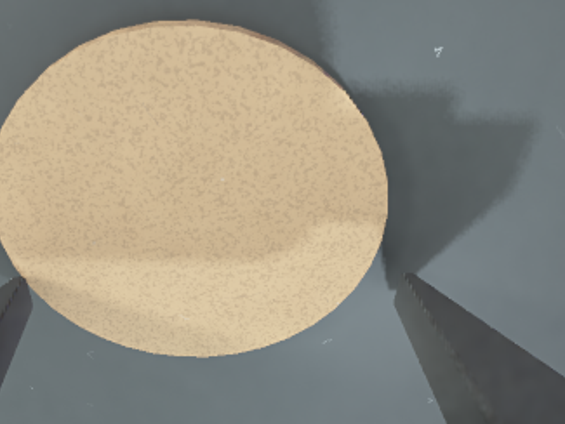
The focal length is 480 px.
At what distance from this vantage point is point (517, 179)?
112 mm

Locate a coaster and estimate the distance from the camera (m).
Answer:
[188,188], 0.099 m

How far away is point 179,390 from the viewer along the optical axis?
0.142m

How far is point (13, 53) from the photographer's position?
8.3cm

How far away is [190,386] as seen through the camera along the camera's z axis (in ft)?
0.465

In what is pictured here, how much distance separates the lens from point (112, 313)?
11.7cm

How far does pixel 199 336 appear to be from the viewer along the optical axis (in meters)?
0.124

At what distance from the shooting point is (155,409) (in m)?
0.147

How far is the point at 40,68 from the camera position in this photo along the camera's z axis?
3.35 inches
